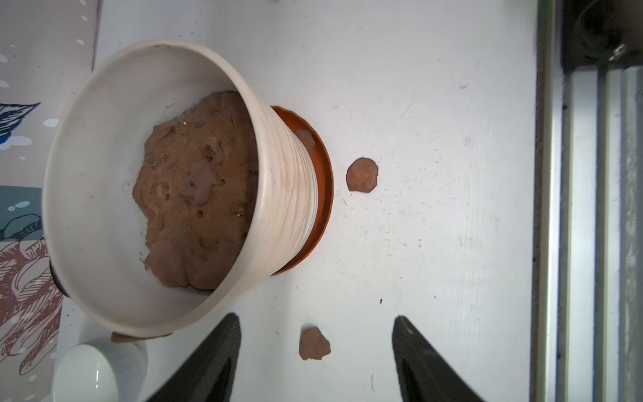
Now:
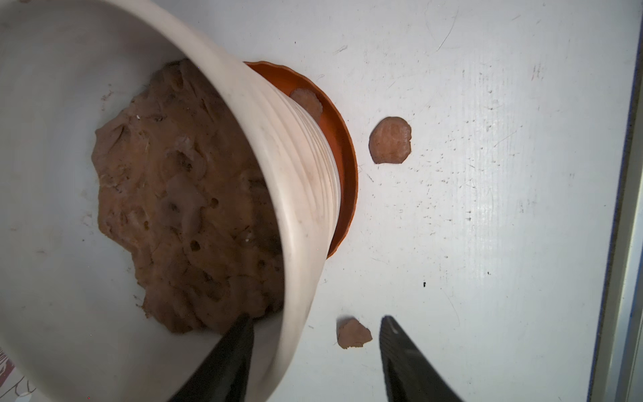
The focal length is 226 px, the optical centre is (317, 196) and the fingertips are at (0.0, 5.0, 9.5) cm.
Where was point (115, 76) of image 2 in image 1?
[179, 95]
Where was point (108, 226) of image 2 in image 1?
[139, 193]
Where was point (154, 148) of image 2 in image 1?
[189, 144]
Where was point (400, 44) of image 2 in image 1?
[375, 110]
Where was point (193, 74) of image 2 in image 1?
[230, 100]
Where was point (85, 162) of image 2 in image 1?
[138, 146]
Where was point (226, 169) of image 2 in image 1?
[235, 160]
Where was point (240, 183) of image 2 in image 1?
[243, 171]
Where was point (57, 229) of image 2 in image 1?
[104, 186]
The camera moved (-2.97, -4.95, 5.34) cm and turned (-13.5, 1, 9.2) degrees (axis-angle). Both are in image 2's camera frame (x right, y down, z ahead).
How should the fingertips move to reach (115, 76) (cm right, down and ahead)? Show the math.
Match in image 1: (179, 95)
Lens distortion: small, but non-square pixels can throw off triangulation
Estimated depth ≈ 14.5 cm
Right of the camera ≈ -13.0 cm
Down from the camera ≈ -7.2 cm
From the fingertips = (right, down, depth) - fingertips = (-13.0, -7.2, 14.5) - (0.0, 5.0, 9.5) = (-13.0, -12.2, 5.0) cm
Would closing now pinch that exact spot? no
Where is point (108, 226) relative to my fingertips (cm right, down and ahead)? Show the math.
Match in image 1: (139, 193)
Lens distortion: small
Corrected for the turn = (139, 193) rotated by (13.5, -1, -9.2) degrees = (127, 169)
Disparity in y = 169 - 226 = -57 px
Pixels from centre = 169 - 196 = -27 px
Depth = (focal length · move down - pixels from centre · move ahead) / disparity = (226 · (-4.95) - (-27) · 5.34) / (-57) = (-1118.7 - (-144.18)) / (-57) = -974.52 / (-57) = 17.1 cm
Right of the camera = (x - centre x) · depth / focal length = (108 - 317) · 17.1 / 226 = -15.8 cm
Down from the camera = (y - centre y) · depth / focal length = (226 - 196) · 17.1 / 226 = 2.3 cm
From the fingertips = (right, down, depth) - fingertips = (-15.8, 2.3, 17.1) - (0.0, 5.0, 9.5) = (-15.8, -2.7, 7.6) cm
Would closing now pinch that exact spot? no
